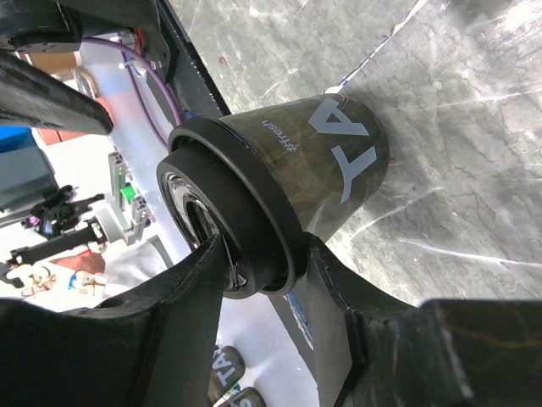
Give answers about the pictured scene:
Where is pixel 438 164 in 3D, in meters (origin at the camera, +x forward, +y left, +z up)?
(0.167, -0.081, 0.019)

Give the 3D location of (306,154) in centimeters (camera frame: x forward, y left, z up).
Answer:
(13.5, -1.2, 1.9)

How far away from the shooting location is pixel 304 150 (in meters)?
0.135

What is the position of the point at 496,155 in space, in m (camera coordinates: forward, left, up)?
(0.144, -0.096, 0.020)

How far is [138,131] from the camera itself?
57.2 cm

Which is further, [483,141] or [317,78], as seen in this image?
[317,78]

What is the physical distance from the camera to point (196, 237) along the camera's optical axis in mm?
164

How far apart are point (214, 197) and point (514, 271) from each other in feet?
0.477

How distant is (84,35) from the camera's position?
34.6 cm

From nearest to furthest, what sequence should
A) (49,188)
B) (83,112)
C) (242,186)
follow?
(83,112) < (242,186) < (49,188)

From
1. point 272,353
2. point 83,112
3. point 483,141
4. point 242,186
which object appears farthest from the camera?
point 272,353

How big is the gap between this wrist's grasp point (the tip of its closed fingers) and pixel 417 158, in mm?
93

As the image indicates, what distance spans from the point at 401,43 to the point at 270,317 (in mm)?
359

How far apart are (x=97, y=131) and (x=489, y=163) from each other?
6.19 inches

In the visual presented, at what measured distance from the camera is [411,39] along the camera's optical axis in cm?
15.2

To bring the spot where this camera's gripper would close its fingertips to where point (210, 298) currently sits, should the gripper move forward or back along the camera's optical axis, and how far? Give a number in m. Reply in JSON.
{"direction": "back", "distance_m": 0.040}

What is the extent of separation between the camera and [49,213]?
2.004m

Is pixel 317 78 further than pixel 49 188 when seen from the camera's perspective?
No

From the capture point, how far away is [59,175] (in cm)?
209.6

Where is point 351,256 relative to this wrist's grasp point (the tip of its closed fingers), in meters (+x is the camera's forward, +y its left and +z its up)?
(0.102, -0.061, -0.023)

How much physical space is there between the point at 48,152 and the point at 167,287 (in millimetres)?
2462

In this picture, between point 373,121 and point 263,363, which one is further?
point 263,363

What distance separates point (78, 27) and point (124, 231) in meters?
0.753

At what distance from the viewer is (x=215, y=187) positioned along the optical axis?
0.121 m

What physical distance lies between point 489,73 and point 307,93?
0.110 meters

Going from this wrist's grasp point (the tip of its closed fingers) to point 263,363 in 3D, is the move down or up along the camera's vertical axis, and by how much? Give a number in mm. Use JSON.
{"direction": "down", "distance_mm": 246}

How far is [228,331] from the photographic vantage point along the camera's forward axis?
0.653 meters
